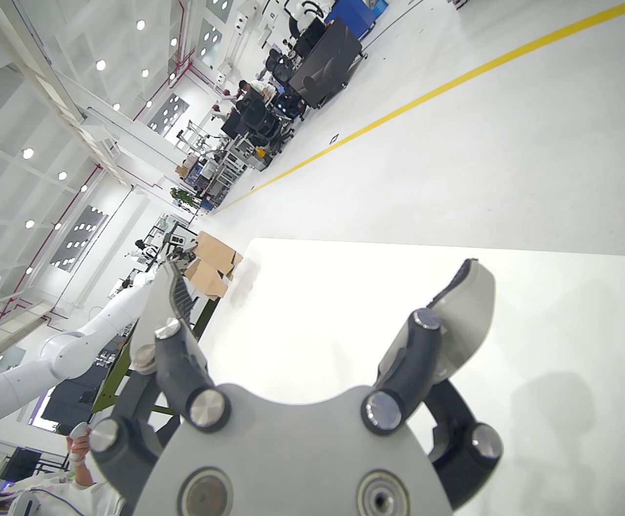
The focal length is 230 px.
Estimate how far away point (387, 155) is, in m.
1.34
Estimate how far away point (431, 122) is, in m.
1.19
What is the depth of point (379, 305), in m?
0.32
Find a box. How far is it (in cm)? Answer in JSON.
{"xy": [213, 251], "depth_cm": 74.5}
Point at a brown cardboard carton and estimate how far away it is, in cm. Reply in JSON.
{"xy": [205, 278], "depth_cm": 71.0}
